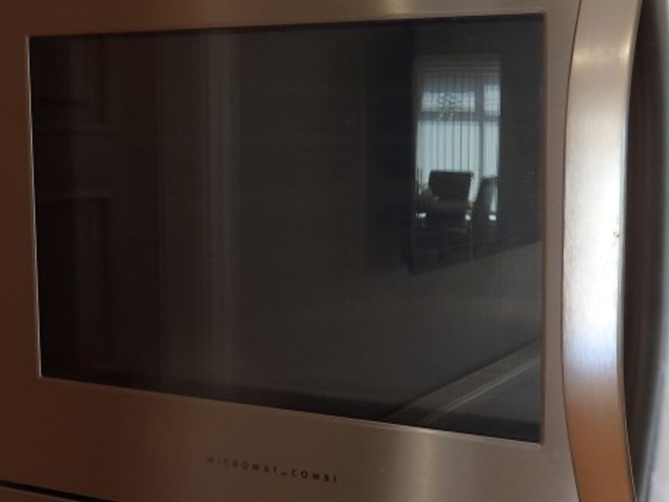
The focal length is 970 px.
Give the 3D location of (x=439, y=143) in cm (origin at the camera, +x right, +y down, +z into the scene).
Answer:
(7, -7, 59)

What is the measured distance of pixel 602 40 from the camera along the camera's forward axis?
1.57 ft

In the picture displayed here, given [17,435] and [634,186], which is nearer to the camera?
[634,186]

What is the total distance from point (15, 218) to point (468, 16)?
420 mm

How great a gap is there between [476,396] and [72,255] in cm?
36

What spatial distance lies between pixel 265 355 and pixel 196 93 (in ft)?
0.63

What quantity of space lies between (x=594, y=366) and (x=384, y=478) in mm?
196

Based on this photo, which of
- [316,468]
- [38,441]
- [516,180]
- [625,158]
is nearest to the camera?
[625,158]

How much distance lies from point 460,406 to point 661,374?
136mm

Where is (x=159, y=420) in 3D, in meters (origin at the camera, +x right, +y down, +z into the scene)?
(-0.13, 0.12, 0.74)

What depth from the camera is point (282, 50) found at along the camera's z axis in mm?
660

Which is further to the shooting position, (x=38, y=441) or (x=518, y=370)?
(x=38, y=441)

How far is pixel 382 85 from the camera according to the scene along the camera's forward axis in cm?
61

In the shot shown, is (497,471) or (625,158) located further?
(497,471)

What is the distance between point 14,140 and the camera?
798 millimetres

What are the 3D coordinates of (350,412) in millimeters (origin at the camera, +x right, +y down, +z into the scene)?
(12, 107, 655)

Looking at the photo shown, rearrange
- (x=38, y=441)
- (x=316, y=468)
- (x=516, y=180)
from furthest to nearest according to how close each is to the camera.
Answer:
(x=38, y=441) > (x=316, y=468) > (x=516, y=180)

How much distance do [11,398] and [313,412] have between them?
29 cm

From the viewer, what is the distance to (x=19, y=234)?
807 millimetres

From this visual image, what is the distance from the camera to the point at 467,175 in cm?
58

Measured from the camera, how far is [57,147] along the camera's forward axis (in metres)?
0.79

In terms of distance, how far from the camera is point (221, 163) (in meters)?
0.70

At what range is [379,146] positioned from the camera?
62 centimetres
